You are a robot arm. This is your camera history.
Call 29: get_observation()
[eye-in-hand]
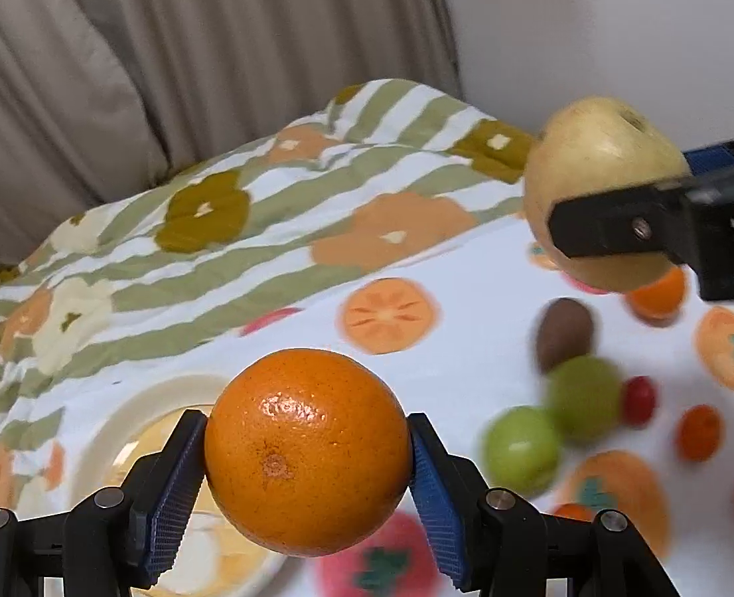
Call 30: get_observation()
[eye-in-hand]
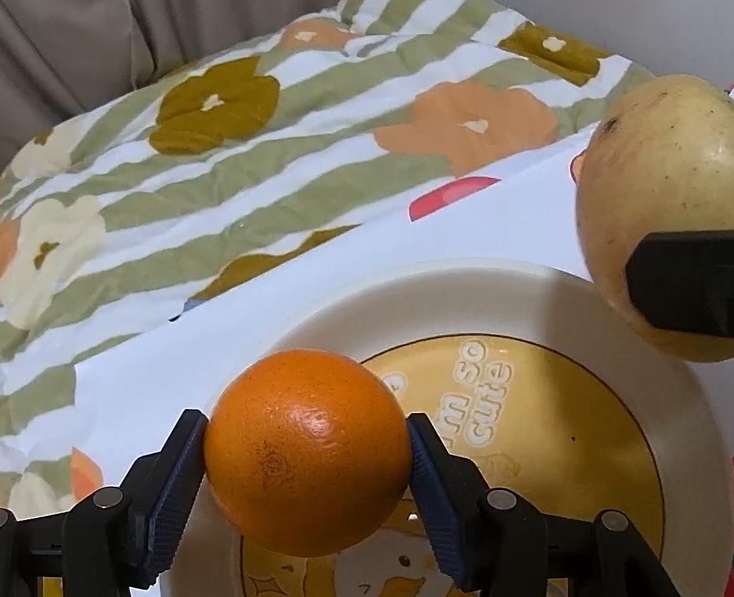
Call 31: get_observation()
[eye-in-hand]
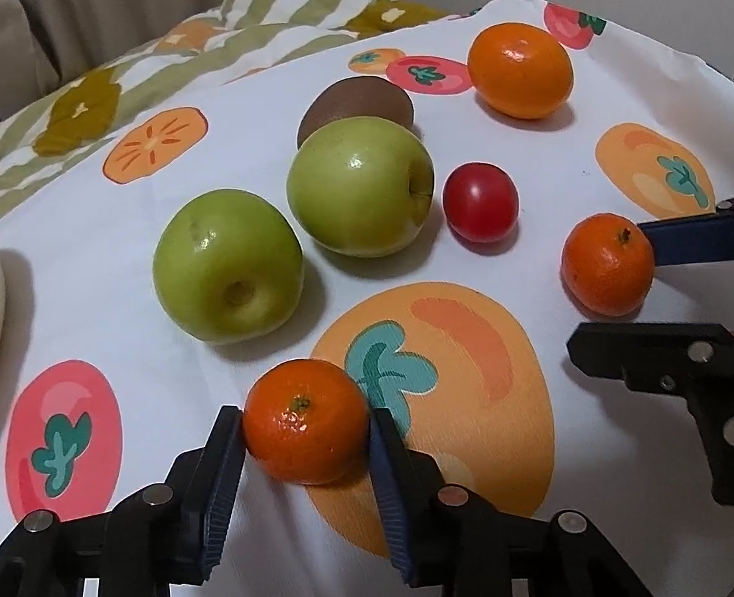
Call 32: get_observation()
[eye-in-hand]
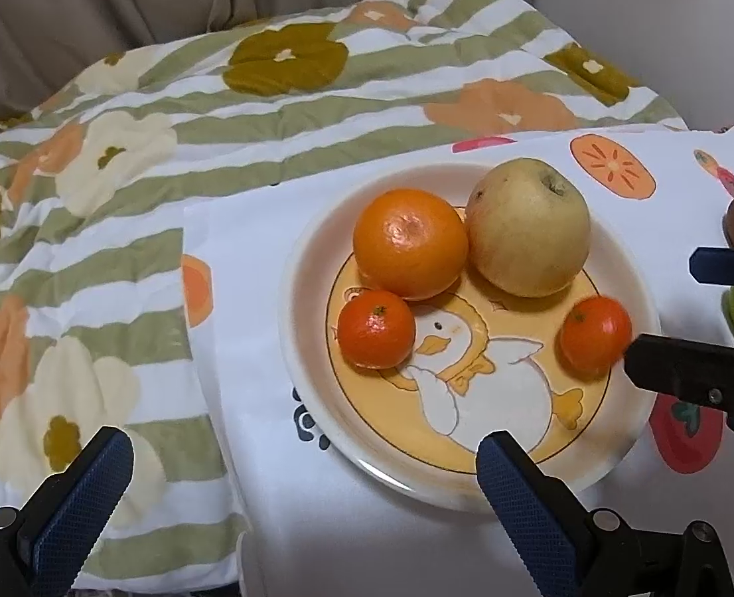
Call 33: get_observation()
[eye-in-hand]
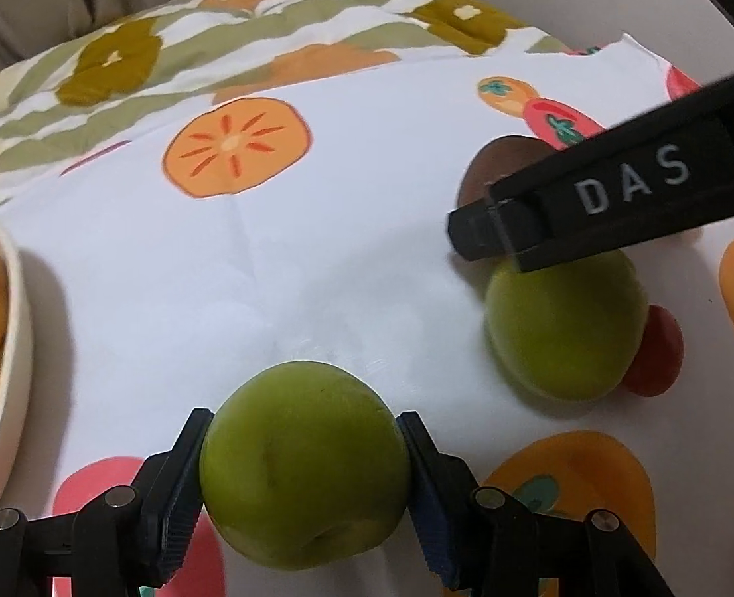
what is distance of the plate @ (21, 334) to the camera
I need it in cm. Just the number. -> 11.4
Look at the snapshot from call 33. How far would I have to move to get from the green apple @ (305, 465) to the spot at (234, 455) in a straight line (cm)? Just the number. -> 1.6
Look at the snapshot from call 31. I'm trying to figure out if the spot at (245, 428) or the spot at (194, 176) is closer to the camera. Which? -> spot at (245, 428)
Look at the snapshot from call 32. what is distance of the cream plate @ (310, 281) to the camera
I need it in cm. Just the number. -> 20.8
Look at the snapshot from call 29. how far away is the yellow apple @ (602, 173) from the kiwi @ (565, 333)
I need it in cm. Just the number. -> 17.6
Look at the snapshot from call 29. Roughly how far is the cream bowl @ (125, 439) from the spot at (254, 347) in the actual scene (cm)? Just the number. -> 14.3
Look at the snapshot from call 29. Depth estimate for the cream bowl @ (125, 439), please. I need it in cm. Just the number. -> 28.2
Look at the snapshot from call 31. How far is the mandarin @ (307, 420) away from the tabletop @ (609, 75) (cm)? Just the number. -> 31.7
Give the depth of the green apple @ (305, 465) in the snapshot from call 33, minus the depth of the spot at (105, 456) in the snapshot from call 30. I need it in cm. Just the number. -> -7.9
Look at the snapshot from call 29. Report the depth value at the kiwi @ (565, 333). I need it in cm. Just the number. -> 26.3
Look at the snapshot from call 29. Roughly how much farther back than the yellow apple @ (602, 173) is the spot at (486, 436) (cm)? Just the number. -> 10.8
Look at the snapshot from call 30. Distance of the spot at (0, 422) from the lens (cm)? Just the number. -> 38.2
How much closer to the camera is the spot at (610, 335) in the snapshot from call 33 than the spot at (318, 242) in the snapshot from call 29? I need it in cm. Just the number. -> 63.4
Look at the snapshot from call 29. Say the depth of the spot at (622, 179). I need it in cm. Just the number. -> 10.7
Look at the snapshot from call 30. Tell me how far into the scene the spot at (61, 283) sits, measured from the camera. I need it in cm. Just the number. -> 48.4
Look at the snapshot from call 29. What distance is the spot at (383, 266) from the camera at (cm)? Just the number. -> 65.7
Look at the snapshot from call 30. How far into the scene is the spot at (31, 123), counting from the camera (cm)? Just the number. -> 72.3
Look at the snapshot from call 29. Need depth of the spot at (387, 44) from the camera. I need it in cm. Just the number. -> 121.6
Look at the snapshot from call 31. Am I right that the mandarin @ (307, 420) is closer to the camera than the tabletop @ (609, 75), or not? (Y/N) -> Y.
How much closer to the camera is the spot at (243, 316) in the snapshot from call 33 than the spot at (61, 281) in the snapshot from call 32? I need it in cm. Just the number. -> 34.4
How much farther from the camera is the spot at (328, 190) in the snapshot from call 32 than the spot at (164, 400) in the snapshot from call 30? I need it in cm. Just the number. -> 11.7
